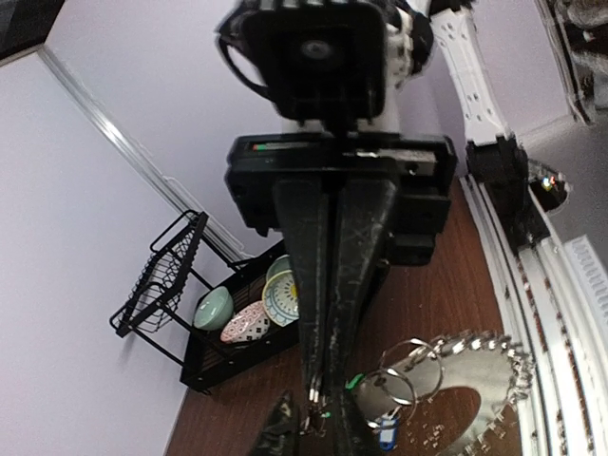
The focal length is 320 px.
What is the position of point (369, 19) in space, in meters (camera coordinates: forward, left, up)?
(0.058, -0.012, 0.048)

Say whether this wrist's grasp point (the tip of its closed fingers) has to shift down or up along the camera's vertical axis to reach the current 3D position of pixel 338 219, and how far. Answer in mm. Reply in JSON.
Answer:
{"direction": "up", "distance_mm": 58}

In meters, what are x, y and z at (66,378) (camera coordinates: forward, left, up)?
(0.473, 0.501, -0.287)

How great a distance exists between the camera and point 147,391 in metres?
0.609

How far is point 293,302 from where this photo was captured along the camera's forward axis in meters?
0.611

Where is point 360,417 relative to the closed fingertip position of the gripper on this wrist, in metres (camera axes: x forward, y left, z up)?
(-0.020, -0.011, 0.006)

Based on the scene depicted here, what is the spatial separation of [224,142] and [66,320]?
0.560 meters

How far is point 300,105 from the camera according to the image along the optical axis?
0.294 ft

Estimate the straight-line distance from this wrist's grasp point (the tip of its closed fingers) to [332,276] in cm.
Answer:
4.2

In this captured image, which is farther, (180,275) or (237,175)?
(180,275)

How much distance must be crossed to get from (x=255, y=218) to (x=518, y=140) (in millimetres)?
669

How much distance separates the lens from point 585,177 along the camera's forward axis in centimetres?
40.0

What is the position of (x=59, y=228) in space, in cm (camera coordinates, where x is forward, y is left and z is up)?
(57.3, 58.1, 2.0)

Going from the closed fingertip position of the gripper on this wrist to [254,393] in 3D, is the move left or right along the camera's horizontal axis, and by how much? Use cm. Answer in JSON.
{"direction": "left", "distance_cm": 11.3}

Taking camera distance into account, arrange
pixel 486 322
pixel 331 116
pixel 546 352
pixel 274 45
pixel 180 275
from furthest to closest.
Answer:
pixel 180 275 > pixel 486 322 > pixel 546 352 > pixel 331 116 > pixel 274 45

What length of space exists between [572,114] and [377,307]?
1.930ft

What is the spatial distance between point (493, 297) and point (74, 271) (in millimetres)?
810

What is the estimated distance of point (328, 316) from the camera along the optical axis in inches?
4.12

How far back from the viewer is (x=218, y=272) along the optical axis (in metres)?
0.894

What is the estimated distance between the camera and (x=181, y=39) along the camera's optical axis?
1.891 feet

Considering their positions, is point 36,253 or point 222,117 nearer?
point 36,253

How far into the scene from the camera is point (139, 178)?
2.664 feet

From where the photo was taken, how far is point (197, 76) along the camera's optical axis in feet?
2.095

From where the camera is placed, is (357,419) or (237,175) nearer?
(357,419)

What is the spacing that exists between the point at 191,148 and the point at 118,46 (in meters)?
0.344

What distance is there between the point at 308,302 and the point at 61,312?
0.686 m

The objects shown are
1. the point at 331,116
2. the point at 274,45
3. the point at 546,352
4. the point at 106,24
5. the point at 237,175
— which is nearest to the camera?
the point at 274,45
